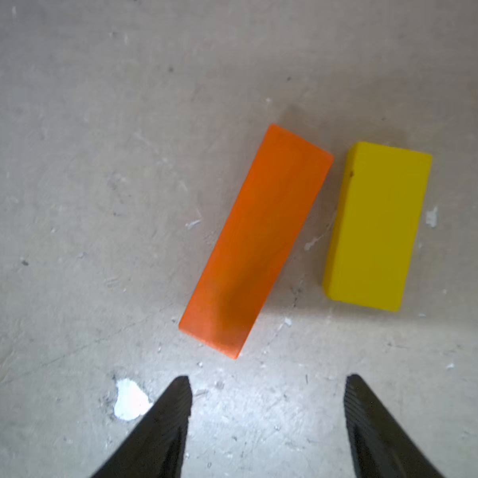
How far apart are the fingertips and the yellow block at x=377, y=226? 7.2 cm.
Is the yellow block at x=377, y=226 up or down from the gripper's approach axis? Up.
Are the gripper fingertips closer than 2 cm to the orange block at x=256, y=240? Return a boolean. False
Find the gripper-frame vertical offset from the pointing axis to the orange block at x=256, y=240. Up: 3.7 cm.
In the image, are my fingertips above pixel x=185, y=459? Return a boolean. True.
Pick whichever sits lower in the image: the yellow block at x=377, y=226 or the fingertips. The fingertips.
